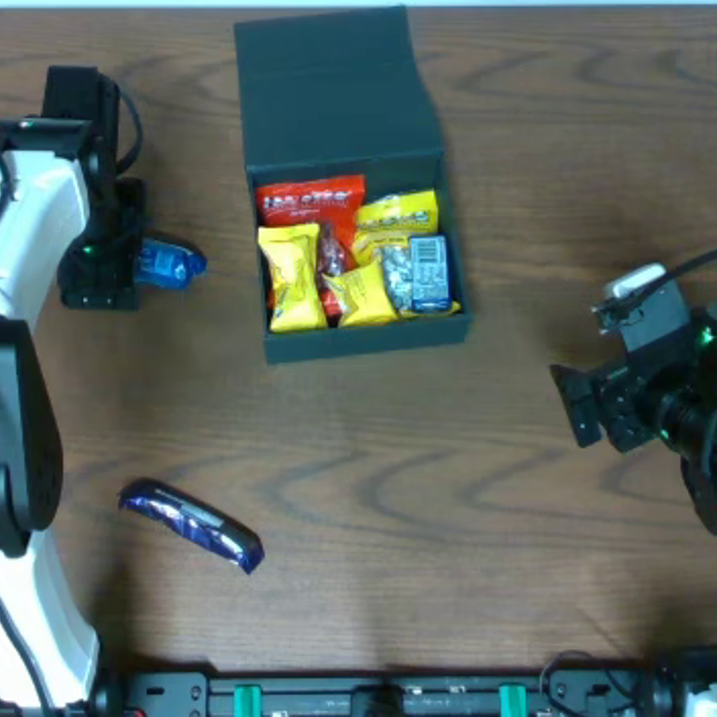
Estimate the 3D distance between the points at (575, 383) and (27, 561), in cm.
41.0
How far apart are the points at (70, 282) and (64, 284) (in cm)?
0.6
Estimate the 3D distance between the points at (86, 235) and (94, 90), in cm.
11.3
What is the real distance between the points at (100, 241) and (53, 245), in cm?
17.6
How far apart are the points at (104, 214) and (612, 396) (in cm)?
41.7
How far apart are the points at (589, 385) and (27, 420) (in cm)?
41.9
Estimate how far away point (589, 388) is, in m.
0.718
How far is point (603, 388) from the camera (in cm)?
69.7
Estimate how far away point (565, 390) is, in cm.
71.4
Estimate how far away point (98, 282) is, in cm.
81.7
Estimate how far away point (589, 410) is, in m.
0.727
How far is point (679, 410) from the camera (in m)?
0.659
